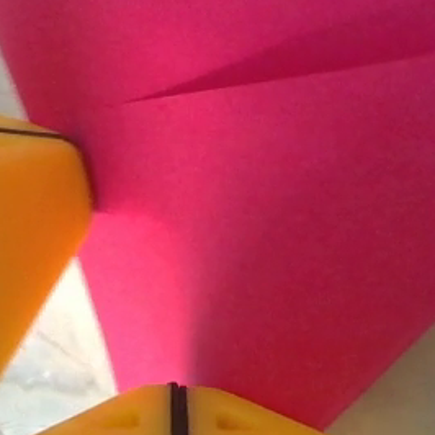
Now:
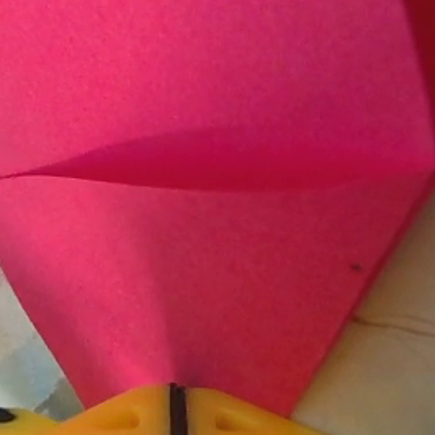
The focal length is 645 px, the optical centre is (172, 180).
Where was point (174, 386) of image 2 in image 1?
on the gripper
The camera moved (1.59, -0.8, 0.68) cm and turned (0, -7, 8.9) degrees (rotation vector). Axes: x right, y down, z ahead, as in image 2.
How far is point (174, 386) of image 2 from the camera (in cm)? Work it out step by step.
Same point in image 1: it moves with the camera, so can't triangulate
Depth by eye ≈ 9.0 cm
